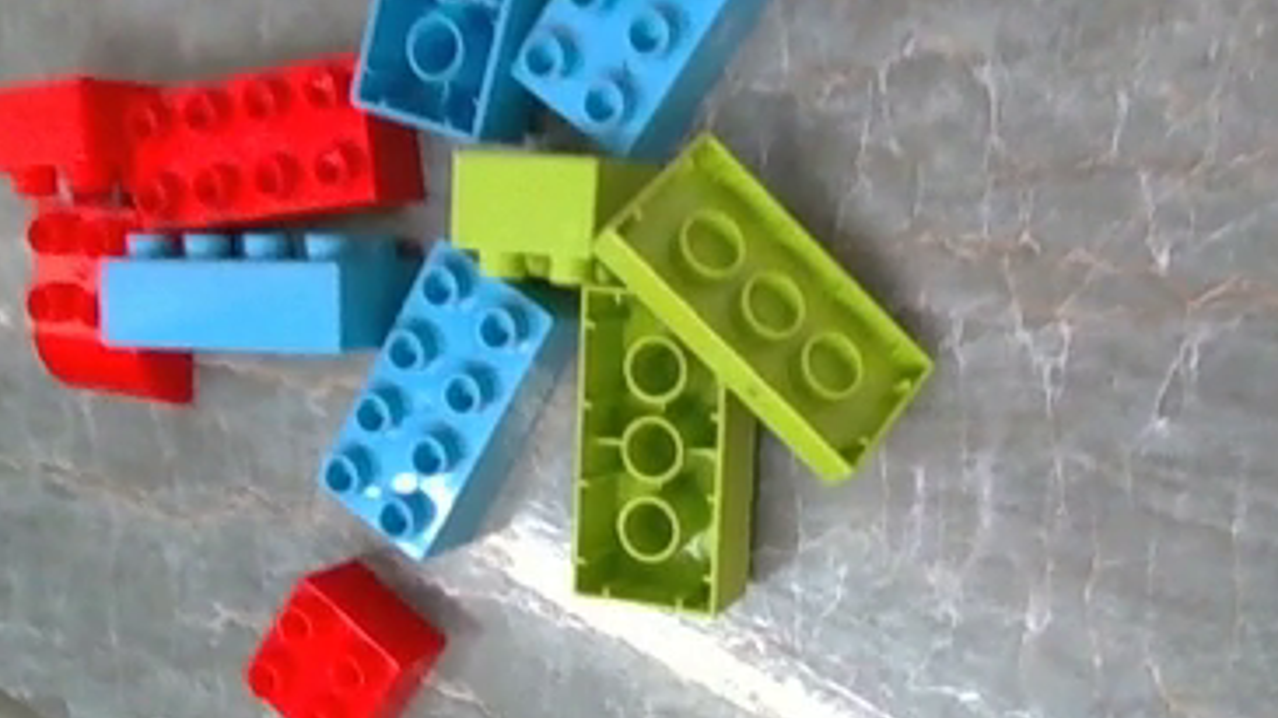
- In a pixel editor, which arrow, right or left, would you hold to drag a marker placed on the lime green lego at (716, 257) over to the light blue lego at (201, 292)?
Options: left | right
- left
- Which side of the lime green lego at (716, 257), right or left as the camera sees it, would you poke so that it slides farther from the light blue lego at (201, 292)?
Options: left | right
- left
